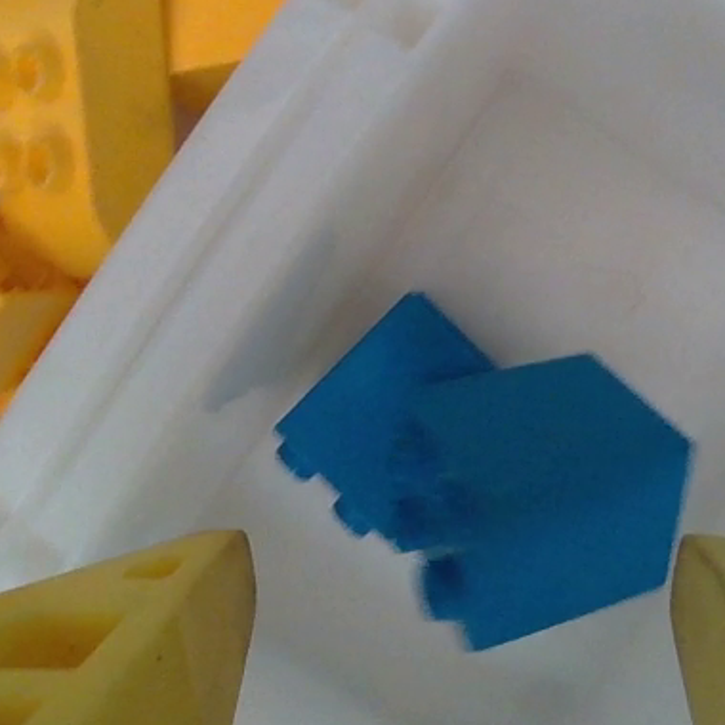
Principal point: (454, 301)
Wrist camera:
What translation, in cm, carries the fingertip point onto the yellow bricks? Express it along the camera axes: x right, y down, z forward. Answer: (-7.8, -7.1, 3.7)
